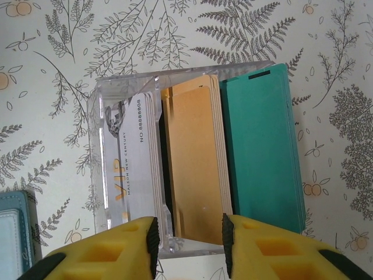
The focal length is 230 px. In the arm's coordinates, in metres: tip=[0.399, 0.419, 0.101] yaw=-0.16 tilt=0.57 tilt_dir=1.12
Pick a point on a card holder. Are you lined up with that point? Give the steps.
Card holder: pixel (14, 234)
Going straight down, the gripper lands at: (177, 208)
Error right in the picture ~ -0.103 m
Error up in the picture ~ -0.019 m
Picture right, in the arm's axes = (cos(yaw), sin(yaw)) = (cos(-0.16), sin(-0.16)) = (0.987, -0.159)
Picture up, in the arm's axes = (-sin(yaw), cos(yaw)) = (0.159, 0.987)
Move = error right * picture right + error up * picture up = -0.103 * (0.987, -0.159) + (-0.019) * (0.159, 0.987) = (-0.105, -0.002) m
Goal = tip + move = (0.399, 0.419) + (-0.105, -0.002) = (0.294, 0.417) m
Length of the move = sqrt((-0.105)**2 + (-0.002)**2) = 0.105 m
Lined up (within 0.02 m)? 0.105 >= 0.02, so no
